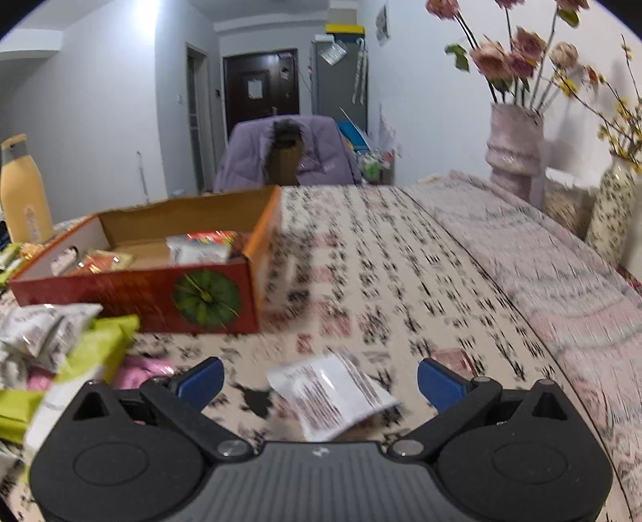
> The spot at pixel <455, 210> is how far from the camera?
20 inches
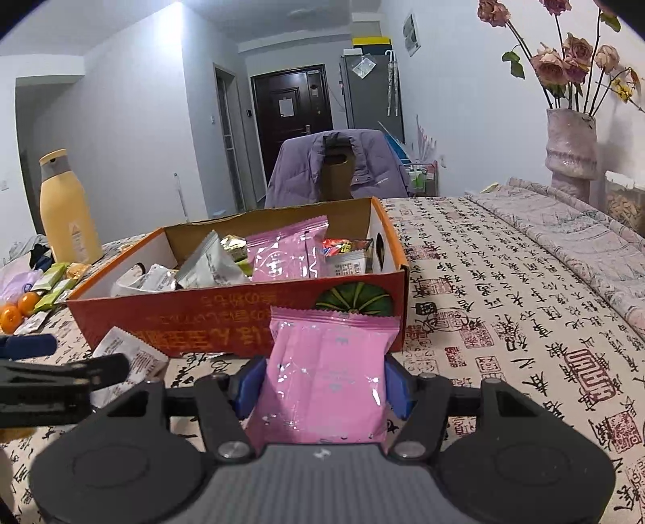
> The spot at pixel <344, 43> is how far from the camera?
133 inches
